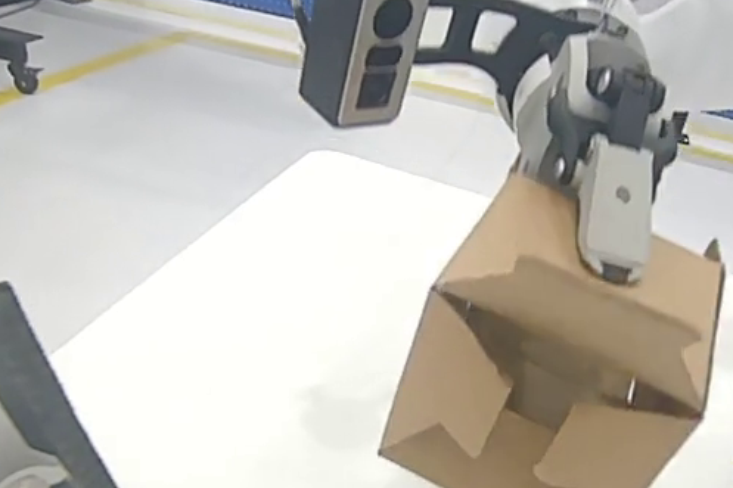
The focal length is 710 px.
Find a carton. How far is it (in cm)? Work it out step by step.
Pixel: (559, 385)
Endpoints: (426, 296), (694, 430)
Apparent size = √((694 - 426)² + (430 - 296)²) = 300 px
Real size ≈ 8.0 cm
Distance = focal length · real size / apparent size = 710 · 8.0 / 300 = 18.9 cm
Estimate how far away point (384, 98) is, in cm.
28.4
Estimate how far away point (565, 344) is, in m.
0.189
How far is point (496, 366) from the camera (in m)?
0.199
